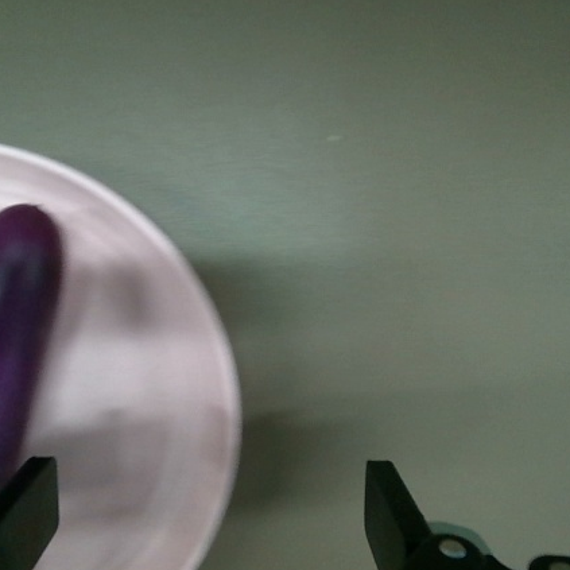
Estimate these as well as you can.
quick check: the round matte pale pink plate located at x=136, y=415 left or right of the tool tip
Left.
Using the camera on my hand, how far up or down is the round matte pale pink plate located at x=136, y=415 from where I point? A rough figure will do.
Up 5 mm.
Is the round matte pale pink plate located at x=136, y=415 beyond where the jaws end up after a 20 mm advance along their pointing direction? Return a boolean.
True
